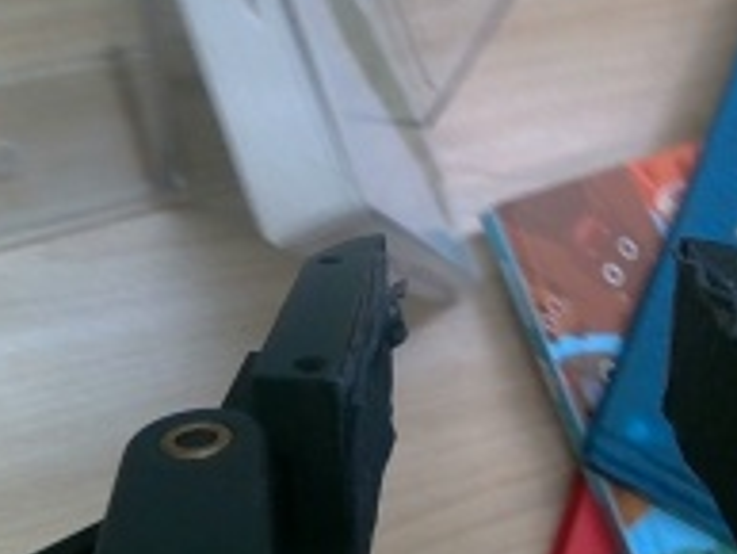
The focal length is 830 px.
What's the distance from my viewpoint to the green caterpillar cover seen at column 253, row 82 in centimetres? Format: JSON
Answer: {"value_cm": 12.3}
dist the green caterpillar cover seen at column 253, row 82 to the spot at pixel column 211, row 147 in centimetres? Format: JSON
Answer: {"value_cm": 12.9}
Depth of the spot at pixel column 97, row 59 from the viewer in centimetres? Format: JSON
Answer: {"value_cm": 25.0}
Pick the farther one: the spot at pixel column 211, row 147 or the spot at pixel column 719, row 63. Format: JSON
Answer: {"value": "spot at pixel column 719, row 63"}
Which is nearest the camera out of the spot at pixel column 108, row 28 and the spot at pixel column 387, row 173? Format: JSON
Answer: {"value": "spot at pixel column 387, row 173"}
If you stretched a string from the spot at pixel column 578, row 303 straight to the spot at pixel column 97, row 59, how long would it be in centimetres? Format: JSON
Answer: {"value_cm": 15.7}
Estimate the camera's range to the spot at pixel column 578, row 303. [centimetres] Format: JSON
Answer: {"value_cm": 23.4}
